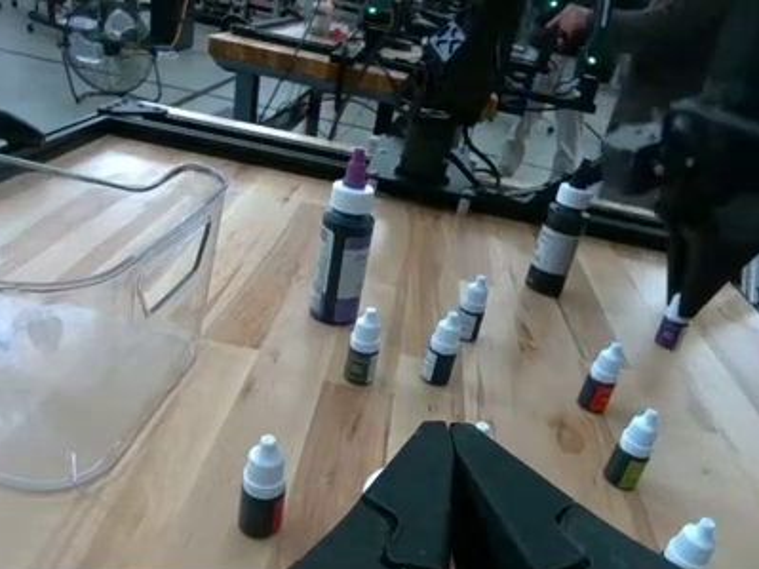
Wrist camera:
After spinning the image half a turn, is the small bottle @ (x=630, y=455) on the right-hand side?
no
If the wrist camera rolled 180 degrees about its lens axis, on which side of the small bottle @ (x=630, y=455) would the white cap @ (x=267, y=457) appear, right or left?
right
